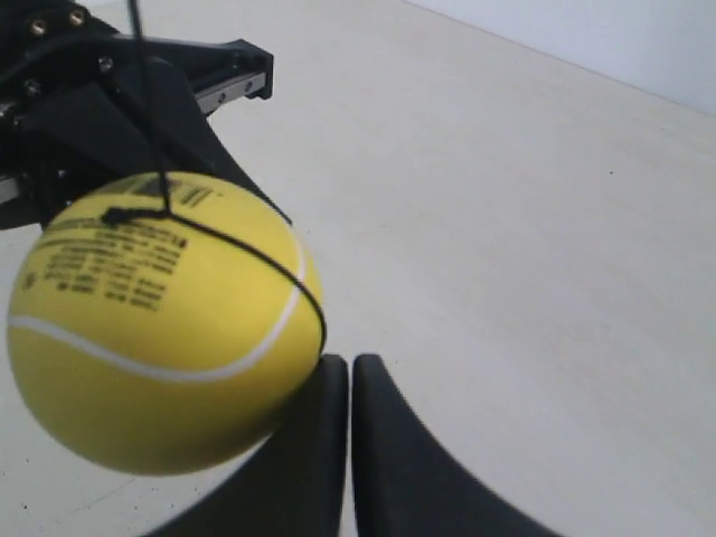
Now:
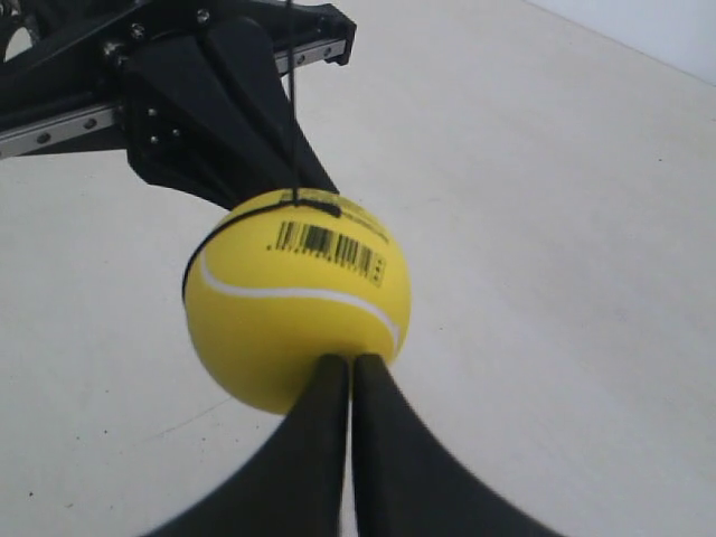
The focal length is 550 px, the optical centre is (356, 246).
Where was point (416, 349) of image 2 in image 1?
hidden
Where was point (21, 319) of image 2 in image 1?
out of view
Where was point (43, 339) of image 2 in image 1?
out of view
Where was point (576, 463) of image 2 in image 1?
[567, 509]
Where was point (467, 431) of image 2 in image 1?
hidden
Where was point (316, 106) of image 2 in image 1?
[275, 145]
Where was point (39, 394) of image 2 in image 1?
out of view
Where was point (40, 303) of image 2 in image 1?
out of view
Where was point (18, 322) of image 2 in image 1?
out of view
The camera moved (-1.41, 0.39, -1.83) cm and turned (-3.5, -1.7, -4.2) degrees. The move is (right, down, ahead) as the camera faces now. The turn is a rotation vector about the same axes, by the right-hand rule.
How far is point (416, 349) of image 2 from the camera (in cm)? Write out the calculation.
In image 1: hidden, so can't triangulate
Estimated depth: about 33.1 cm
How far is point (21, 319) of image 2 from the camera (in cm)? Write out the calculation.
In image 1: out of view, so can't triangulate
Estimated depth: about 35.4 cm
